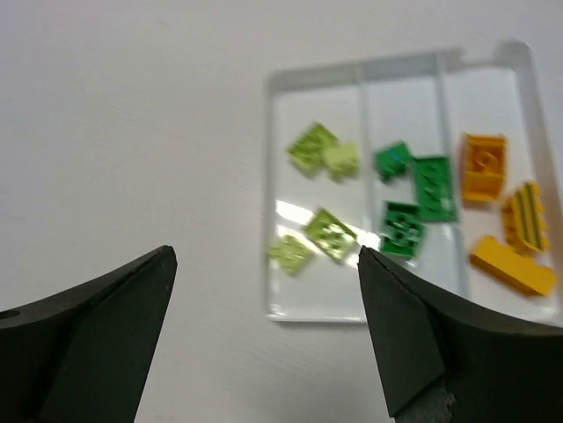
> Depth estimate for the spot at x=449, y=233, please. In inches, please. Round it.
13
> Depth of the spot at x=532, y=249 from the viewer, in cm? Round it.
29
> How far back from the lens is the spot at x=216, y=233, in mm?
385
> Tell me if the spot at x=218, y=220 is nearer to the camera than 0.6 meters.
yes
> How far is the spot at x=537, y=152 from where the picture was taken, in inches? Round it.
13
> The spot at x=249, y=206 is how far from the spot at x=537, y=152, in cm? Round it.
29
